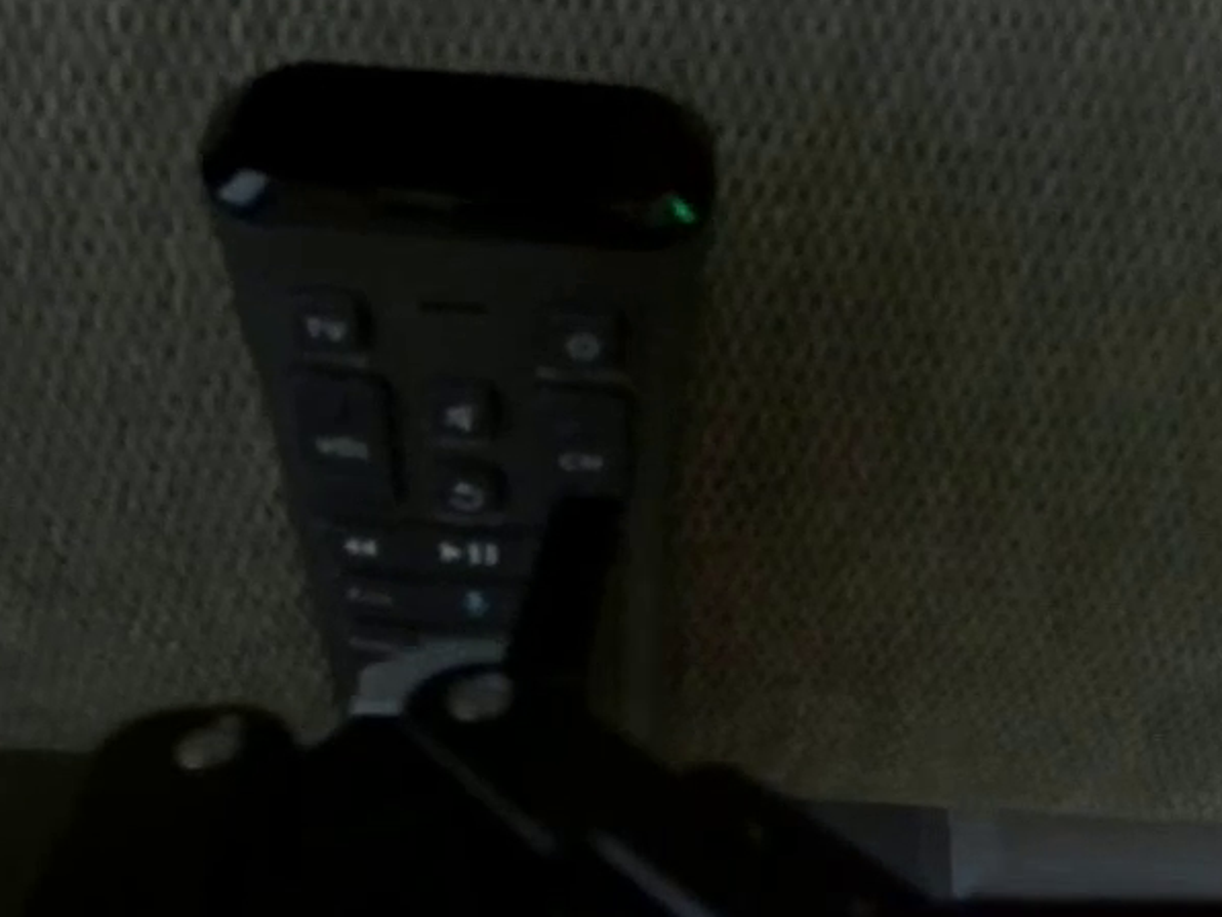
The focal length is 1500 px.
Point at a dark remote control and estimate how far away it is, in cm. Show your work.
Pixel: (458, 212)
Edge pixels: (261, 375), (680, 416)
Size in the image = sqrt((680 - 261)^2 + (416 - 375)^2) = 421 px
Actual size: about 4.6 cm
Distance = focal length * actual size / size in the image = 1500 * 4.6 / 421 = 16.4 cm
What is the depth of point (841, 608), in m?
0.232
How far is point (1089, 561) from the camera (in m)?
0.228
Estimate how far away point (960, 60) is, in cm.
19.7
